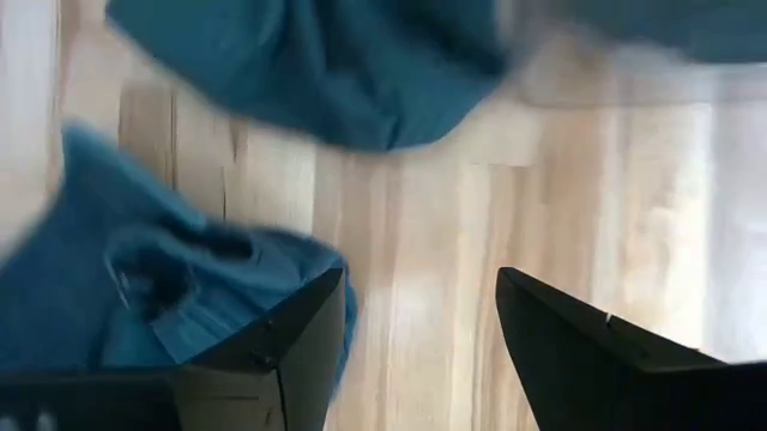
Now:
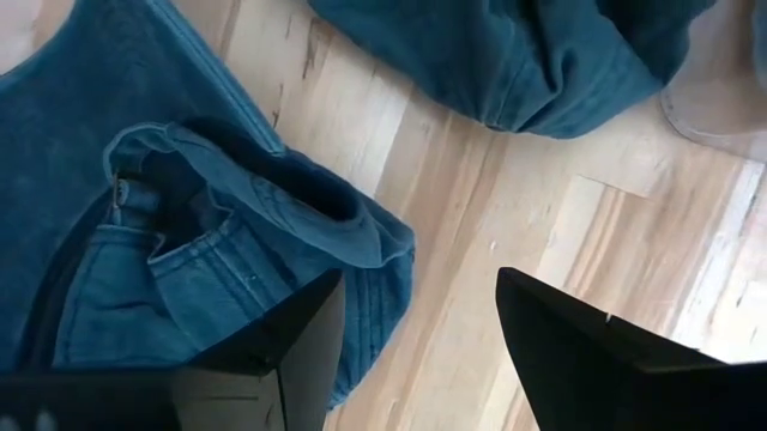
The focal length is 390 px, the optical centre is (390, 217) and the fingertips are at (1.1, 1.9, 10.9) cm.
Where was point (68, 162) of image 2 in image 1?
[84, 270]
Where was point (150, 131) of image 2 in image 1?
[130, 233]
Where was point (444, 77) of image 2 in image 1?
[328, 129]
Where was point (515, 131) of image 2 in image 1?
[385, 150]
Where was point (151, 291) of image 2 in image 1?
[162, 351]
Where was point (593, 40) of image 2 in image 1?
[409, 69]
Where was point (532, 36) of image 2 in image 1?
[362, 82]
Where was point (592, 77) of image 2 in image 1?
[417, 97]
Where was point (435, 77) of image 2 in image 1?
[321, 130]
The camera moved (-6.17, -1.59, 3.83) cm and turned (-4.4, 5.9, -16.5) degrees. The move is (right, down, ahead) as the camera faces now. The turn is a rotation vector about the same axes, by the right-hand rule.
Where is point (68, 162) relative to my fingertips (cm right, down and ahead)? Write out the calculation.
Match in image 1: (84, 270)
Lens distortion: small
Without the rotation = (84, 270) rotated by (4.4, -5.9, 16.5) degrees = (15, 140)
Parallax in x = 15 − 68 = -53 px
Pixels from centre = 15 − 390 = -375 px
Depth = (focal length × move right − pixels from centre × move ahead) / parallax = (390 × (-6.17) − (-375) × 3.83) / (-53) = (-2406.3 − (-1436.25)) / (-53) = -970.05 / (-53) = 18.3 cm
Right of the camera ≈ -15.3 cm
Down from the camera ≈ -2.6 cm
From the fingertips = (right, down, depth) − fingertips = (-15.3, -2.6, 18.3) − (1.1, 1.9, 10.9) = (-16.4, -4.5, 7.4) cm
If I closed now, would that point be between the fingertips? no
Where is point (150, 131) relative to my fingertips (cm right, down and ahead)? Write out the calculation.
Match in image 1: (130, 233)
Lens distortion: small
Without the rotation = (130, 233) rotated by (4.4, -5.9, 16.5) degrees = (77, 116)
Parallax in x = 77 − 150 = -73 px
Pixels from centre = 77 − 390 = -313 px
Depth = (focal length × move right − pixels from centre × move ahead) / parallax = (390 × (-6.17) − (-313) × 3.83) / (-73) = (-2406.3 − (-1198.79)) / (-73) = -1207.51 / (-73) = 16.5 cm
Right of the camera ≈ -10.3 cm
Down from the camera ≈ -3.7 cm
From the fingertips = (right, down, depth) − fingertips = (-10.3, -3.7, 16.5) − (1.1, 1.9, 10.9) = (-11.4, -5.6, 5.6) cm
If I closed now, would that point be between the fingertips? no
